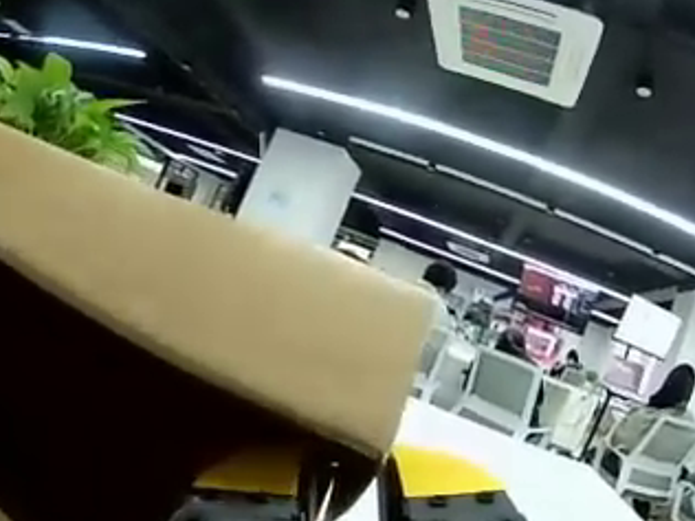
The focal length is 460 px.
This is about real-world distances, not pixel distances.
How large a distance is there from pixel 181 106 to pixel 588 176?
13.459 feet

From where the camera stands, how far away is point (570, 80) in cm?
242.7

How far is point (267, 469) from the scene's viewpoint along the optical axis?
0.290 ft

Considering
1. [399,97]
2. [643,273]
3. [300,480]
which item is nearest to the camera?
[300,480]

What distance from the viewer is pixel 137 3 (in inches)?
130.17

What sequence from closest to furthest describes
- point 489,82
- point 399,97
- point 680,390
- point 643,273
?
point 680,390 < point 489,82 < point 399,97 < point 643,273

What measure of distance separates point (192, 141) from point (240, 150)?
55.8 centimetres

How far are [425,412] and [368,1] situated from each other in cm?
257.1

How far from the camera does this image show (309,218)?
185.36 inches

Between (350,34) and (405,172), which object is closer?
(350,34)

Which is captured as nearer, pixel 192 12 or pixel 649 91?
pixel 649 91

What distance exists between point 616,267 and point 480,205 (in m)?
1.903

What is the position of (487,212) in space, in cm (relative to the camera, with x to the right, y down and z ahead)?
(147.2, -49.8, 470.4)

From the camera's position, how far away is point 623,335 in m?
2.921

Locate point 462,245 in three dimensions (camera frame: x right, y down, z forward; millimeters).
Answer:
(1220, -156, 4788)

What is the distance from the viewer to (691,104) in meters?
2.152

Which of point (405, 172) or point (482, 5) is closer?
point (482, 5)

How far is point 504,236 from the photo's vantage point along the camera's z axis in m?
4.759

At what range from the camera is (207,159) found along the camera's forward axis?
15.610ft

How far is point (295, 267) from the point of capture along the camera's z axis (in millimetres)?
103

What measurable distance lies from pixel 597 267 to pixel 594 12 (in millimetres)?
3546

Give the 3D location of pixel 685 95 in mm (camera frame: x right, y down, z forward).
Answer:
(2055, -956, 2115)

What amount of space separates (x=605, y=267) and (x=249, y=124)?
4.334 m
